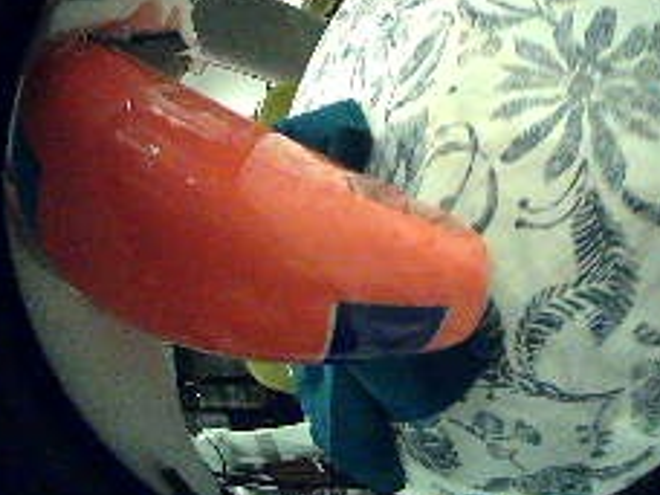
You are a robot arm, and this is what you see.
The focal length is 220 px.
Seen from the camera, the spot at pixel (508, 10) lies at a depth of 48 millimetres.
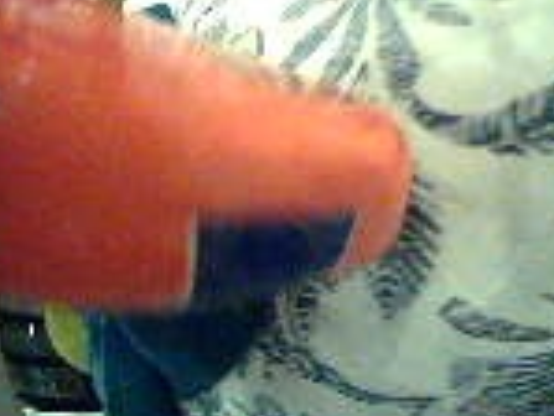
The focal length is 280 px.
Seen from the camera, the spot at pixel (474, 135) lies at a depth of 62 millimetres.
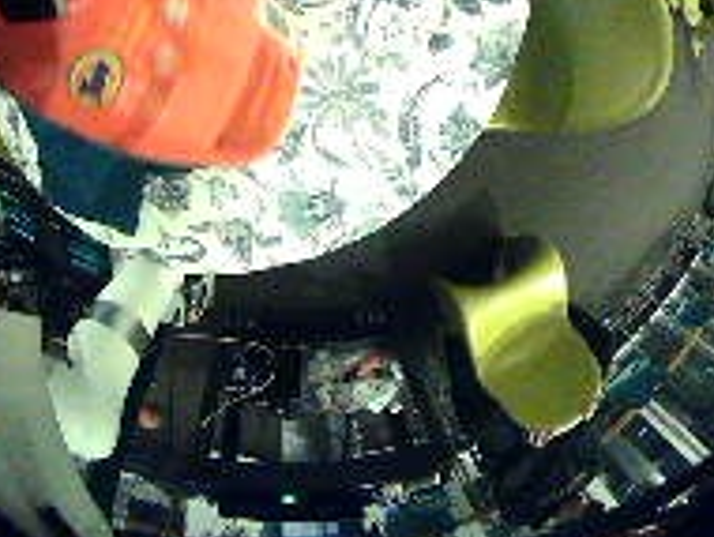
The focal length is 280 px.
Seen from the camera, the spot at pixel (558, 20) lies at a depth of 411 millimetres.
